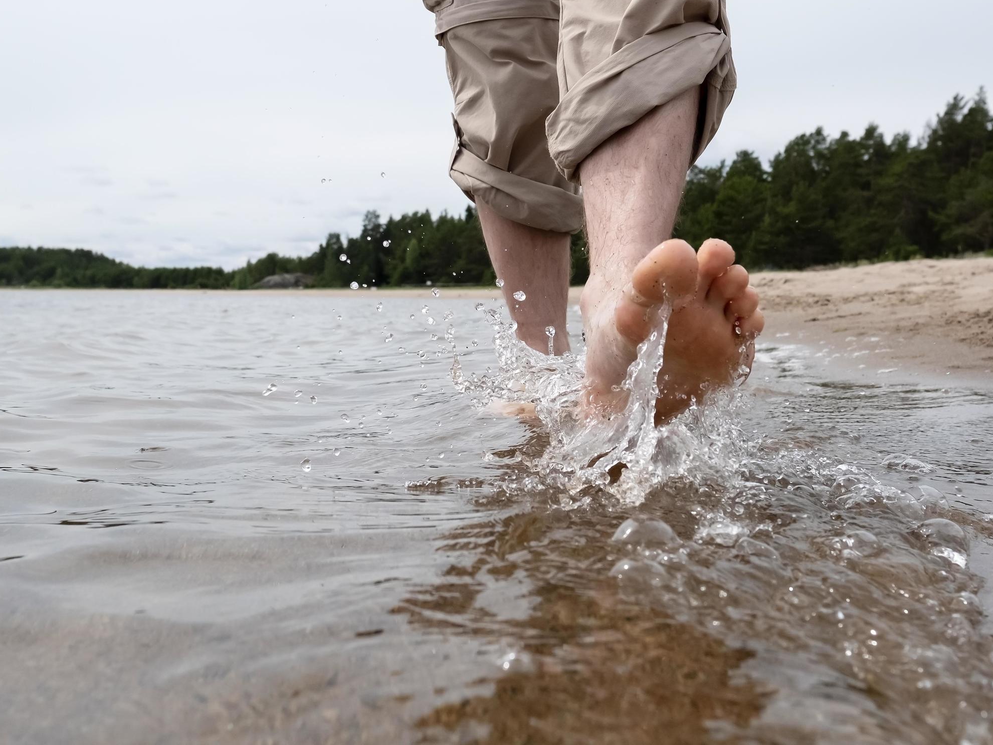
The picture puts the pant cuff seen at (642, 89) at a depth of 82.8cm.
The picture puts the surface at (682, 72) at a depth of 82.9cm.
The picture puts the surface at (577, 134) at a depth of 85.8cm.
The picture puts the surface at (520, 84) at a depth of 115.8cm.
